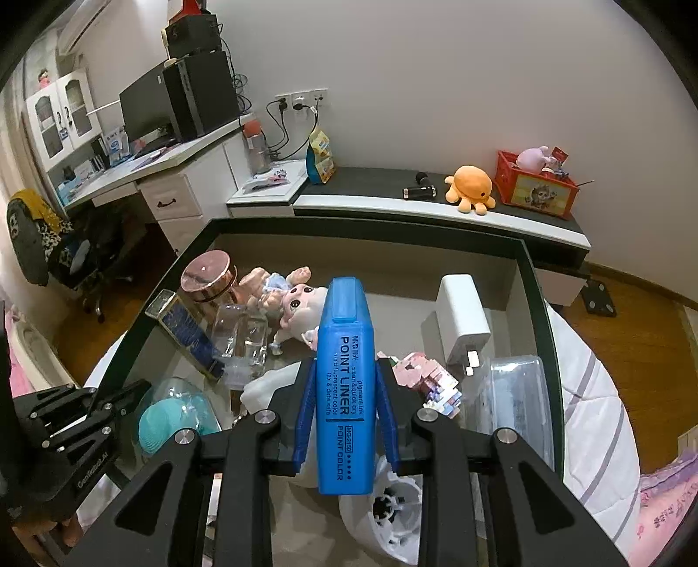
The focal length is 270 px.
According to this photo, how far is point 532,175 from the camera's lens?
733 millimetres

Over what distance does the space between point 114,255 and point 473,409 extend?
75.27 inches

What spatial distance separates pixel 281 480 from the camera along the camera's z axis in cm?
13.3

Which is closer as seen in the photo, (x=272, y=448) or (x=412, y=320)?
(x=272, y=448)

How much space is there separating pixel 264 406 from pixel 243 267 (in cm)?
17.2

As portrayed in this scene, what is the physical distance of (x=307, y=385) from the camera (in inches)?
3.58

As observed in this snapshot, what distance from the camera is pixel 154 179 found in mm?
756

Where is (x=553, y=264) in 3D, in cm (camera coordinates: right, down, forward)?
(80.8, -13.2, 80.1)

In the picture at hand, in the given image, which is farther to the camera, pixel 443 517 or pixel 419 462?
pixel 419 462

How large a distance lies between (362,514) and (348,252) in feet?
0.607

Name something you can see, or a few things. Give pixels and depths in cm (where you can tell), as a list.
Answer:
- white adapter (463, 323): 15.0 cm
- dark-rimmed storage box (535, 305): 14.2 cm
- clear lidded case (515, 401)
- blue highlighter (345, 349): 10.5 cm
- doll (297, 305): 17.7 cm

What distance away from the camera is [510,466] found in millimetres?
49

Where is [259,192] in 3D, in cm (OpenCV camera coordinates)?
(-33.7, -42.4, 98.0)

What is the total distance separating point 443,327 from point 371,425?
0.356ft

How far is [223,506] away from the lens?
0.041 metres

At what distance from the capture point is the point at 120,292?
137.4 centimetres

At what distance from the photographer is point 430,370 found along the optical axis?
5.87 inches

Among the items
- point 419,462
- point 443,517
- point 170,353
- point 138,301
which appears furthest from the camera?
point 138,301
